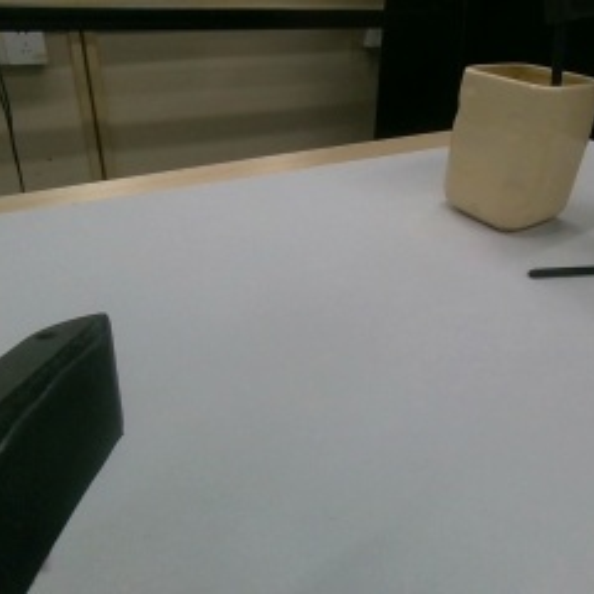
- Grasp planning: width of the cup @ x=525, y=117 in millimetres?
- Probably around 97 mm.
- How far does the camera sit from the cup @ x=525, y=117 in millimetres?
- 369 mm.
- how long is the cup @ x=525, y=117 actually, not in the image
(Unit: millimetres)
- Somewhere around 139 mm.
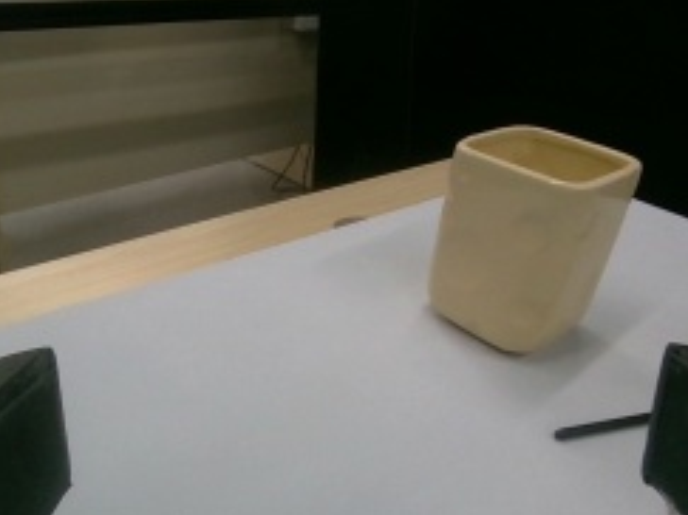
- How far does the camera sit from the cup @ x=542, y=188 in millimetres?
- 305 mm.
